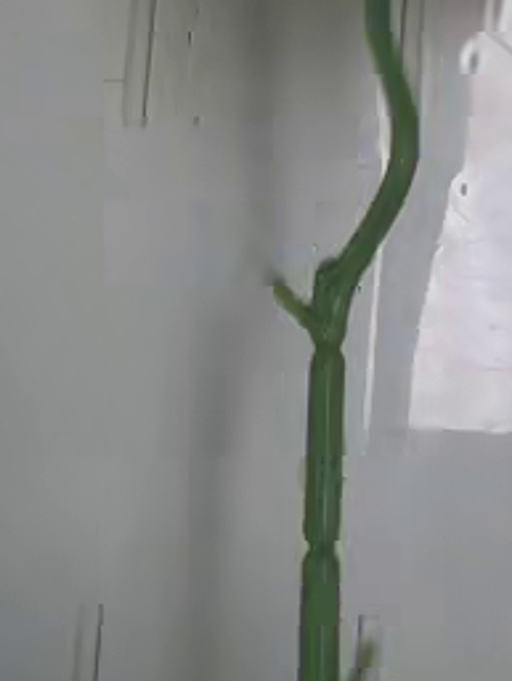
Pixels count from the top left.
camera to the surface at (x=417, y=671) distance pls
(1) 23.1 centimetres (2) 61.6 centimetres (3) 37.7 centimetres
Answer: (1)
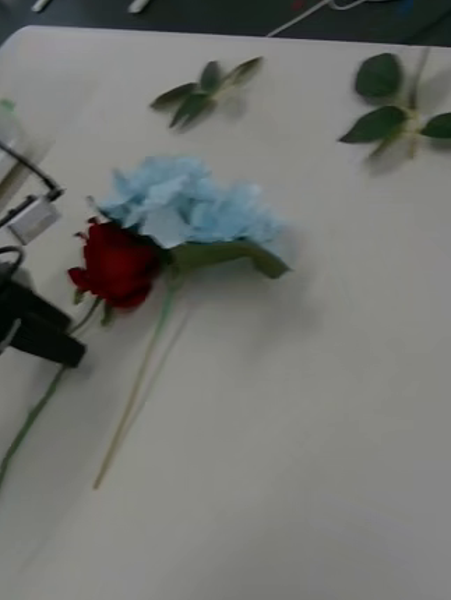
camera to the surface at (x=71, y=41) distance pls
(1) 90.9 centimetres (2) 148.6 centimetres
Answer: (1)
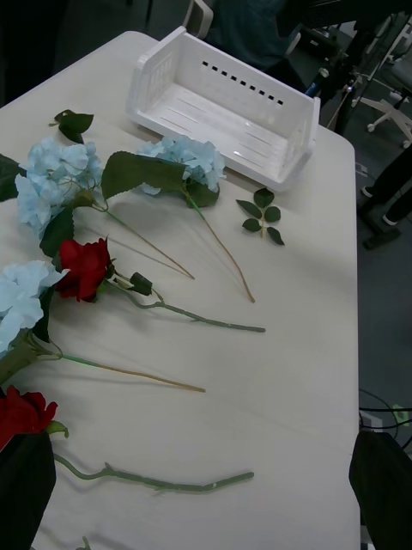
camera to the surface at (x=372, y=443) distance pls
(1) 4.4 centimetres (2) 9.4 centimetres
Answer: (2)
